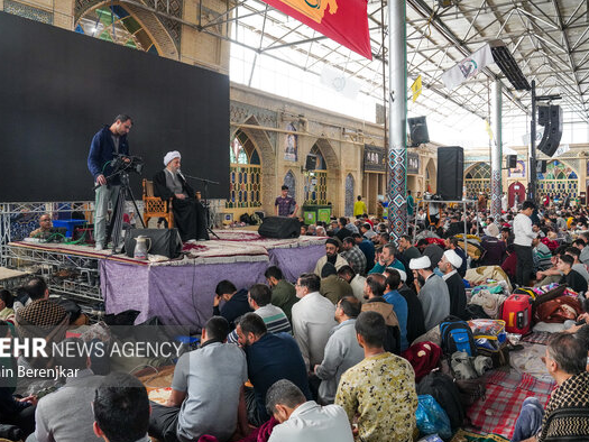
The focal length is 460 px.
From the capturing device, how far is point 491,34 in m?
14.1

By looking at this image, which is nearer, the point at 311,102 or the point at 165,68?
the point at 165,68

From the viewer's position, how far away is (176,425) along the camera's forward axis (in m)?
2.43

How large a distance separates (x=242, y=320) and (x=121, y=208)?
9.36 feet

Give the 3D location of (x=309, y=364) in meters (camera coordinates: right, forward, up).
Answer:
(0.11, 3.41, -1.05)

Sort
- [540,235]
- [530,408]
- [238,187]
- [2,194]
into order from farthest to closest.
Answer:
1. [238,187]
2. [540,235]
3. [2,194]
4. [530,408]

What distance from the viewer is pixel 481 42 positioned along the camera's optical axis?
1424 cm

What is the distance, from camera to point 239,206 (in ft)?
39.5

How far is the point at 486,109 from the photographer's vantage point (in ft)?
78.1

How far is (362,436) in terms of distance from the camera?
2088 mm

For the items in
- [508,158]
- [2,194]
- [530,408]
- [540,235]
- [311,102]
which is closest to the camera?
[530,408]

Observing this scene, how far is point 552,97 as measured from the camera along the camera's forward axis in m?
13.1

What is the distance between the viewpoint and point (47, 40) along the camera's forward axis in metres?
6.23

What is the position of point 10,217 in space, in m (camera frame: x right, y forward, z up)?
(-4.08, 6.61, 0.06)

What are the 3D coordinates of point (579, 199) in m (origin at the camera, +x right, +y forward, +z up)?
(14.07, 23.11, 1.08)

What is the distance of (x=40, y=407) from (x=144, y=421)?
2.53 feet

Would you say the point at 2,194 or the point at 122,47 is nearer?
the point at 2,194

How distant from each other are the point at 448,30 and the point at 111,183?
11598mm

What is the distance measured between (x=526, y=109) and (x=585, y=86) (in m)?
2.44

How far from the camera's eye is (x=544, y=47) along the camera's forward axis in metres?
15.2

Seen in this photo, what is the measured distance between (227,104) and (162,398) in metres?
6.81

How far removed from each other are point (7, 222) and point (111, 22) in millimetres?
4392

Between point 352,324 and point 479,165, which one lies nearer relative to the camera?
point 352,324
